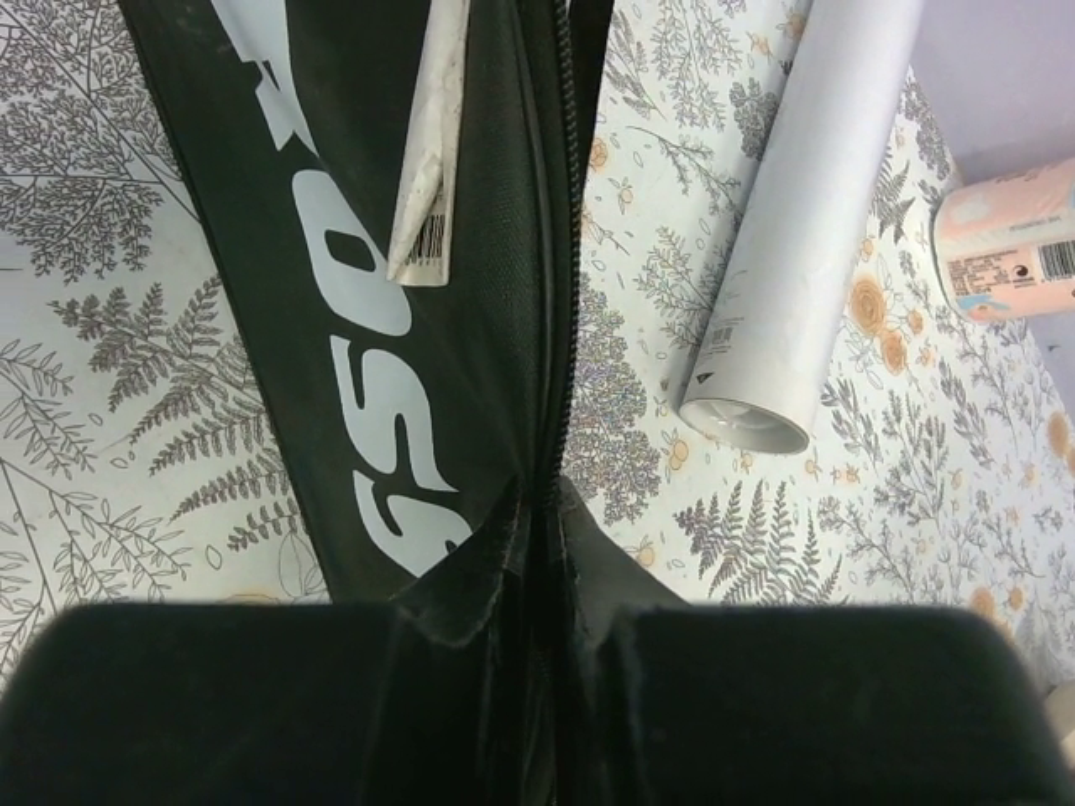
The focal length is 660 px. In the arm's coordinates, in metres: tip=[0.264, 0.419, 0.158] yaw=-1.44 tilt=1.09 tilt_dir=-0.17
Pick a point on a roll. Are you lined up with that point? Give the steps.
Roll: at (760, 373)
Going straight down, the gripper lands at: (373, 499)
Gap right in the picture ≈ 0.163 m
Gap up in the picture ≈ 0.056 m
Picture right, in the arm's axes = (cos(yaw), sin(yaw)) = (cos(-1.44), sin(-1.44)) = (0.130, -0.991)
Picture up, in the arm's axes = (-sin(yaw), cos(yaw)) = (0.991, 0.130)
Move = gap right × picture right + gap up × picture up = 0.163 × (0.130, -0.991) + 0.056 × (0.991, 0.130) = (0.077, -0.154) m
Target = tip + move = (0.264, 0.419) + (0.077, -0.154) = (0.341, 0.265) m
Distance to move = √(0.077² + (-0.154)²) = 0.172 m
Lined up (within 0.02 m)? 0.172 ≥ 0.02, so no
